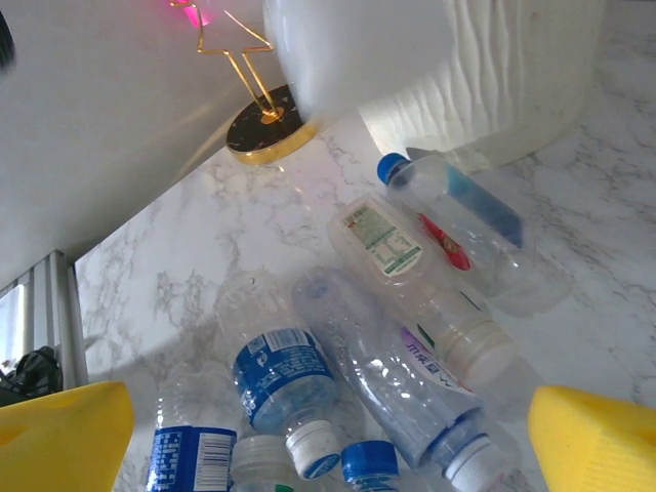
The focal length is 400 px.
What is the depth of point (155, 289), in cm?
46.4
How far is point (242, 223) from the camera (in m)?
0.472
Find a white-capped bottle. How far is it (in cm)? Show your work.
Position in the image: (400, 263)
Endpoints: (344, 208), (503, 368)
Size in pixels = √((503 − 344)² + (368 − 208)²) = 226 px
True size ≈ 16.2 cm
Depth = focal length × true size / size in pixels = 400 × 16.2 / 226 = 28.7 cm
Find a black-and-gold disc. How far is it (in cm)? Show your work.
Position in the image: (260, 138)
Endpoints: (234, 153), (297, 110)
Size in pixels = √((297 − 234)² + (153 − 110)²) = 76 px
True size ≈ 10.2 cm
Depth = focal length × true size / size in pixels = 400 × 10.2 / 76 = 53.7 cm
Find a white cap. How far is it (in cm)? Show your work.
Position in the image: (313, 446)
Endpoints: (292, 459), (336, 441)
Size in pixels = √((336 − 292)² + (459 − 441)²) = 48 px
True size ≈ 2.8 cm
Depth = focal length × true size / size in pixels = 400 × 2.8 / 48 = 23.3 cm
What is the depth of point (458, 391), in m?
0.221
